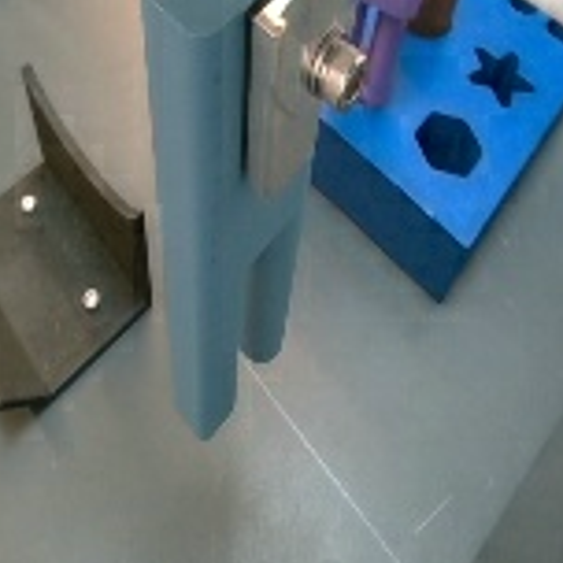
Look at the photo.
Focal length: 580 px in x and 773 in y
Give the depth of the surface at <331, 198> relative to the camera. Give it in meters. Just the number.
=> 0.421
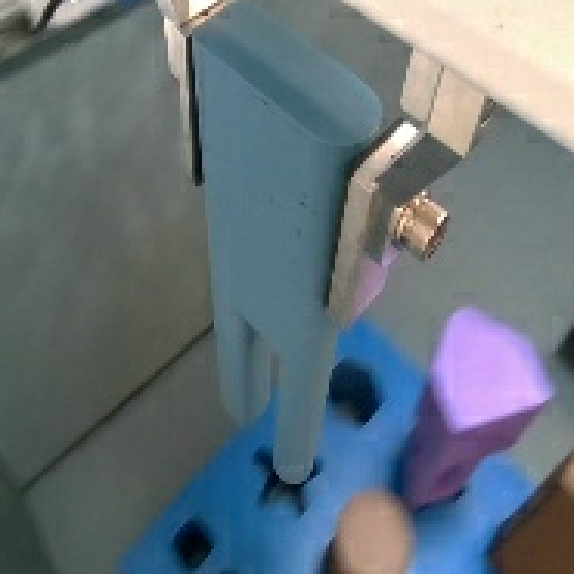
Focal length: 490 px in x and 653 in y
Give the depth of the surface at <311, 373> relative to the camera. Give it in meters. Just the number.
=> 0.180
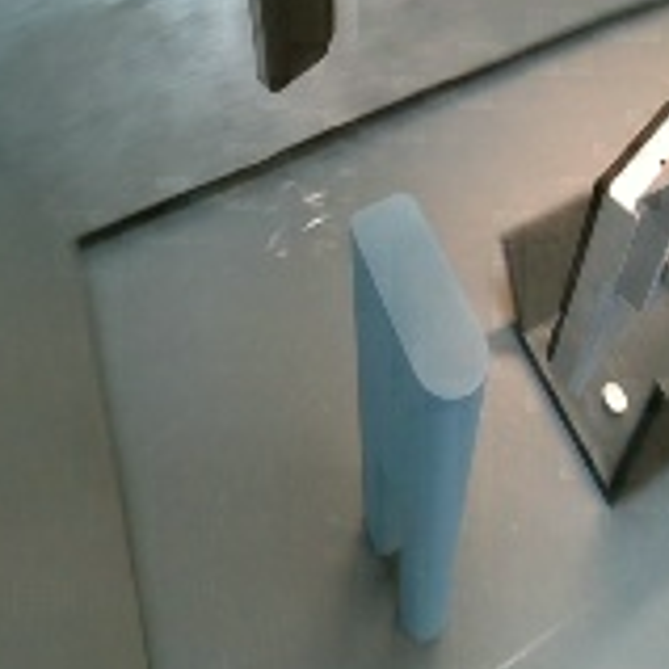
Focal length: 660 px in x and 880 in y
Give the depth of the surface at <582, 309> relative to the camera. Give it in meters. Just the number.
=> 0.118
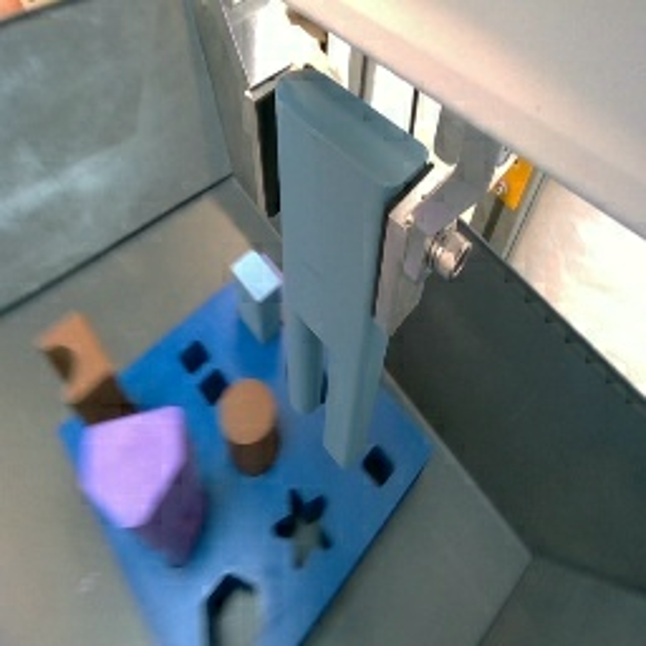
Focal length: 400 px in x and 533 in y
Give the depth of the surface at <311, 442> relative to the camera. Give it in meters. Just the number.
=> 0.334
